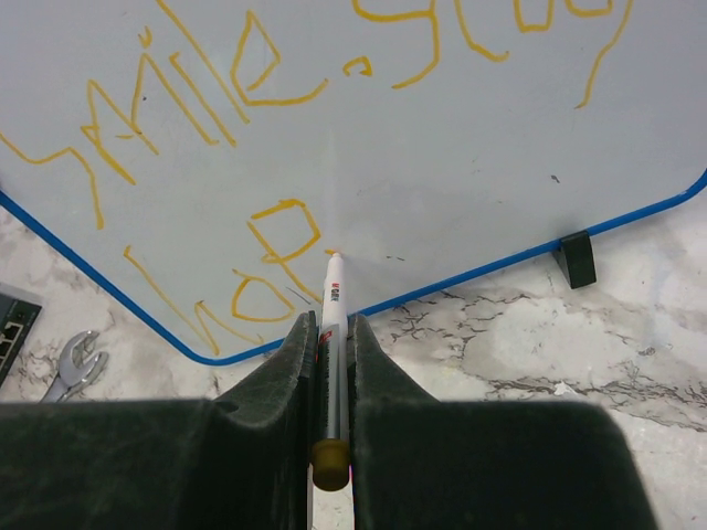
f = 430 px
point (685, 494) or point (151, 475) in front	point (151, 475)
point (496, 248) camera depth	21.8 cm
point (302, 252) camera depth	21.9 cm
